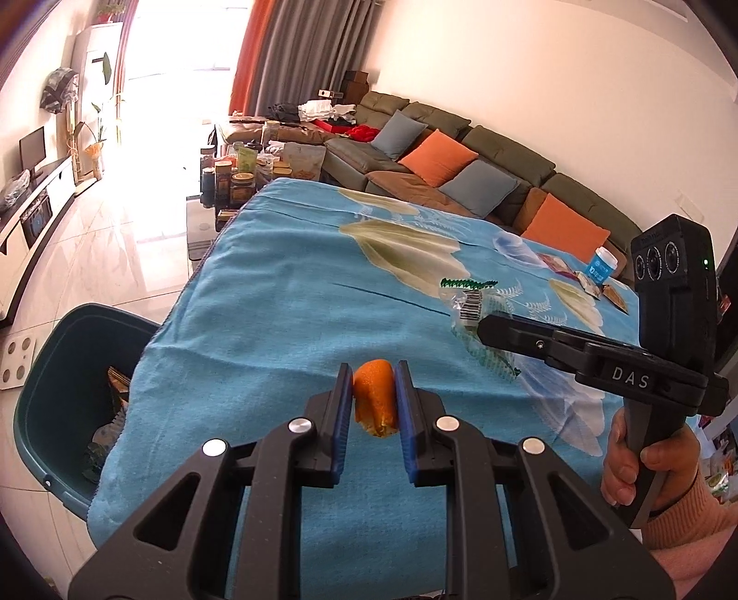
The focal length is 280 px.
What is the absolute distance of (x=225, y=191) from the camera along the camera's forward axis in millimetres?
880

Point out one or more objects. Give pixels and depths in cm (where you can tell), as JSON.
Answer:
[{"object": "dark green plastic bin", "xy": [56, 369]}, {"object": "orange peel", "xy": [375, 397], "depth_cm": 10.3}, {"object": "blue floral tablecloth", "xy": [286, 296], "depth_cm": 19.9}]

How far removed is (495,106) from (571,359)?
227.5 cm

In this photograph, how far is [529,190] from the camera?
1.391 metres

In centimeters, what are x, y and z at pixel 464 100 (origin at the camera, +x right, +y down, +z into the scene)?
(75.7, -163.3, 183.7)

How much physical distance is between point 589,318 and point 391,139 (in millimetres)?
2088

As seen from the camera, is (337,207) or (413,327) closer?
(413,327)

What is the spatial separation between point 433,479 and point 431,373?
12.0cm

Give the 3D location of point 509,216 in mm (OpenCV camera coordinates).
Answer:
(811, -488, 1497)

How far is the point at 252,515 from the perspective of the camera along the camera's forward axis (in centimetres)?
4.3

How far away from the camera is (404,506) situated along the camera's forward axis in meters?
0.112

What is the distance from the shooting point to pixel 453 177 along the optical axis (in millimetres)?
1682

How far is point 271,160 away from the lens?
0.917m

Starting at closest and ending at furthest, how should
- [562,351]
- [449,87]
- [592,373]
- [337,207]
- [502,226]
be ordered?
[592,373] → [562,351] → [337,207] → [502,226] → [449,87]

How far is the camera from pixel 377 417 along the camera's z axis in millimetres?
98

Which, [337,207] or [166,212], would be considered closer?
[337,207]

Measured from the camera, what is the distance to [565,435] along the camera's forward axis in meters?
0.167

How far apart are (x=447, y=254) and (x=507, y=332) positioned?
0.182 metres
